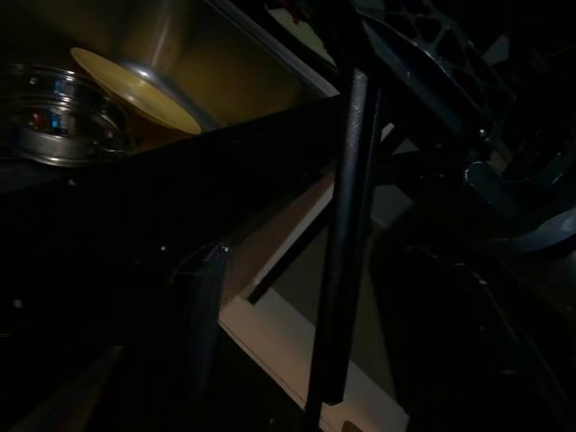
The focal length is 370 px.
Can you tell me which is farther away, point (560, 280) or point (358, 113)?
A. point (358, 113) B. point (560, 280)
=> B.
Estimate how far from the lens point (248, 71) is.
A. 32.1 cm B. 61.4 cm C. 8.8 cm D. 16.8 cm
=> B.
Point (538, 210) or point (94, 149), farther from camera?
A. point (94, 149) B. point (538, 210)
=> A.
